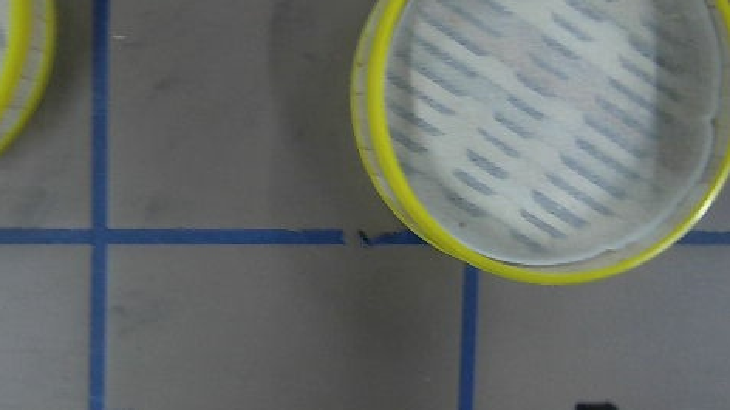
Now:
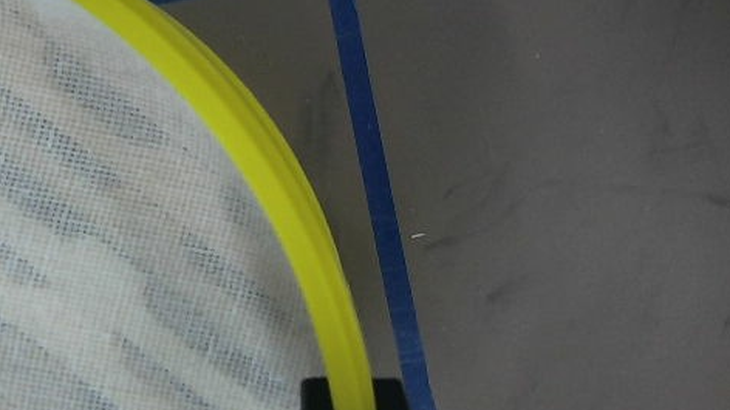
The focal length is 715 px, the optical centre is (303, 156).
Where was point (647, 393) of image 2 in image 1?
[240, 166]
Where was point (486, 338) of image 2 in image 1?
[149, 109]
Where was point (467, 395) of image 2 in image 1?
[130, 142]
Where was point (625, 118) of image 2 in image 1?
out of view
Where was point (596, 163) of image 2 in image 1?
[239, 17]
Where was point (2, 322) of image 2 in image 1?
out of view
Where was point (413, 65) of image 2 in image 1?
out of view
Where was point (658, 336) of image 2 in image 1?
[254, 133]
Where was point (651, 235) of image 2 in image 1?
[263, 70]
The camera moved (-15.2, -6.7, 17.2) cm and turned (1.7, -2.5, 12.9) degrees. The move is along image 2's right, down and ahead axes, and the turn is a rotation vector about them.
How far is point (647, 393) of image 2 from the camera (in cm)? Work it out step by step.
In image 1: (240, 166)
Lens distortion: small
With the camera's turn undone = (240, 166) rotated by (-1.7, 2.5, -12.9) degrees = (277, 197)
Disparity in x = 277 - 647 = -370 px
Pixels from centre = 277 - 303 = -26 px
Depth = (focal length * move right - pixels from centre * move ahead) / disparity = (715 * (-15.2) - (-26) * 17.2) / (-370) = (-10868 - (-447.2)) / (-370) = -10420.8 / (-370) = 28.2 cm
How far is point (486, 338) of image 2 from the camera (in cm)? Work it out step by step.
In image 1: (149, 109)
Lens distortion: small
With the camera's turn undone = (149, 109) rotated by (-1.7, 2.5, -12.9) degrees = (177, 162)
Disparity in x = 177 - 486 = -309 px
Pixels from centre = 177 - 303 = -126 px
Depth = (focal length * move right - pixels from centre * move ahead) / disparity = (715 * (-15.2) - (-126) * 17.2) / (-309) = (-10868 - (-2167.2)) / (-309) = -8700.8 / (-309) = 28.2 cm
